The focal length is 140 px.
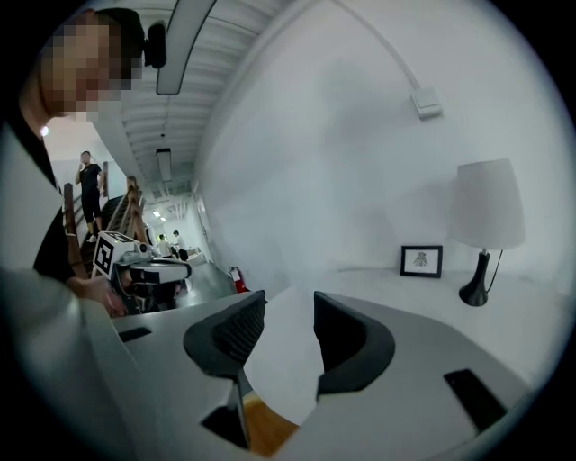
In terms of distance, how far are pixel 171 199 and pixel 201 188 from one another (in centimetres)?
195.1

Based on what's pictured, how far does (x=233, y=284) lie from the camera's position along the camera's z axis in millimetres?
2260

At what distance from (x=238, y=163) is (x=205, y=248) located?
3.42 meters

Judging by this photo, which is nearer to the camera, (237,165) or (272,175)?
(272,175)

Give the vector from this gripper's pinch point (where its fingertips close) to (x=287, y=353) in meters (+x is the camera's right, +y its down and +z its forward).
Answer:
(0.008, 0.271, 0.166)

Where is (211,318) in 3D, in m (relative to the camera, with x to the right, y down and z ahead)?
(-0.043, 0.051, 0.061)

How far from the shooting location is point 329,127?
49.1 centimetres

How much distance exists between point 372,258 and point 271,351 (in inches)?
20.38

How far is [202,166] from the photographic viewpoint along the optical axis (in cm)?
189.2

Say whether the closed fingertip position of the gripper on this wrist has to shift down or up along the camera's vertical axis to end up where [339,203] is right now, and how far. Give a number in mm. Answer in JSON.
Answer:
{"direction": "up", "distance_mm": 159}

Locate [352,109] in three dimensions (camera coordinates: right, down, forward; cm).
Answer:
(25.7, -46.8, 39.9)

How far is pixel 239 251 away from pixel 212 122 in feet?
5.44

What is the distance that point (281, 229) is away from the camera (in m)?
0.92

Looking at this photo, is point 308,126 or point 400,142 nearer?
point 400,142

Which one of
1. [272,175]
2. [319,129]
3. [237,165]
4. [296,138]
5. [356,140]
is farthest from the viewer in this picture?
[237,165]

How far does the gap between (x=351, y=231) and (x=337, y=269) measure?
22.9 cm

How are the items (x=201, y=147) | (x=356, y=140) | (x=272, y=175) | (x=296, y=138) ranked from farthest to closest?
(x=201, y=147) → (x=272, y=175) → (x=296, y=138) → (x=356, y=140)

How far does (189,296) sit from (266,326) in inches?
102.53

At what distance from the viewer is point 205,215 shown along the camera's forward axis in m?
2.54

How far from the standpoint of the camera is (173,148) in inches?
64.06

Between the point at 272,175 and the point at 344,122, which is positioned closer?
the point at 344,122

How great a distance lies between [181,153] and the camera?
6.142 ft

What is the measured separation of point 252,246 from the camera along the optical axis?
133.0 cm

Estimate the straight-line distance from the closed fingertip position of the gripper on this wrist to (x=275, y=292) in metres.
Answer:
1.29

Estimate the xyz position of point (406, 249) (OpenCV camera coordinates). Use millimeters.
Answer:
(447, 83, 405)

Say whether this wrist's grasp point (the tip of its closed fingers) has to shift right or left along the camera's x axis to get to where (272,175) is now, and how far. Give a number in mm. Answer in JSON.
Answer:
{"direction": "left", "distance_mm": 90}

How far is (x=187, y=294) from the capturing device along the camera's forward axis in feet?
6.92
